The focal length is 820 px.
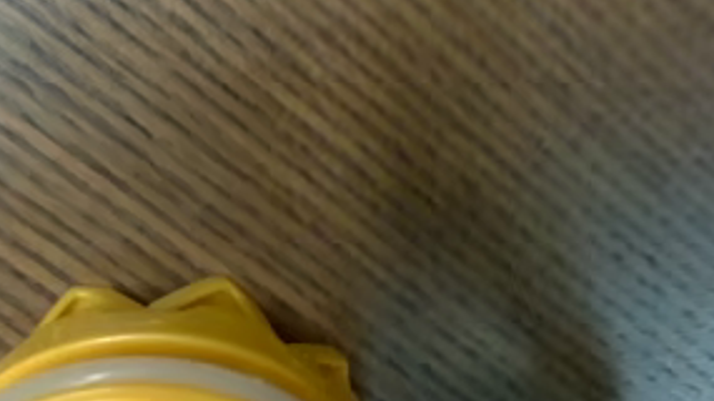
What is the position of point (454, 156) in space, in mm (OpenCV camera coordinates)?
(11, -5, 92)

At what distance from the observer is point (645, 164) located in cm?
9.5

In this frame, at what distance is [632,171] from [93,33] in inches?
2.42

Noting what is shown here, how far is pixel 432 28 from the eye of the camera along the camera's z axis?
88 millimetres

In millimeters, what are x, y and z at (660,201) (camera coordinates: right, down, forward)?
(34, 0, 97)

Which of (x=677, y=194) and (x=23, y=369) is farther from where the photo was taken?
(x=677, y=194)

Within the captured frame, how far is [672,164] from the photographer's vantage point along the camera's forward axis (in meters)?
0.10

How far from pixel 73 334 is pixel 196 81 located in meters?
0.03

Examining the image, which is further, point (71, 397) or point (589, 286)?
point (589, 286)

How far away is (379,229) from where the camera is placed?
0.308 feet

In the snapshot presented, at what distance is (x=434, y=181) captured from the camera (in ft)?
0.30

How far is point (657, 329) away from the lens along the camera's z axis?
103 millimetres

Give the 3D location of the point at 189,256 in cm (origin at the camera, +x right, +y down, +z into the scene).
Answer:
(-1.9, 0.6, 9.2)

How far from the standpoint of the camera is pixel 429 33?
8.8cm

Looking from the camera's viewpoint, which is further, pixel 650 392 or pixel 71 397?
pixel 650 392

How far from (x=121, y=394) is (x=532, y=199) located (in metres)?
0.05

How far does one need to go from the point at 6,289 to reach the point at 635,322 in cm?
7.5

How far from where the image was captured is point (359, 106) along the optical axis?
89 millimetres

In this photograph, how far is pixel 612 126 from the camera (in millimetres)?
94

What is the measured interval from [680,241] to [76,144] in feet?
0.23
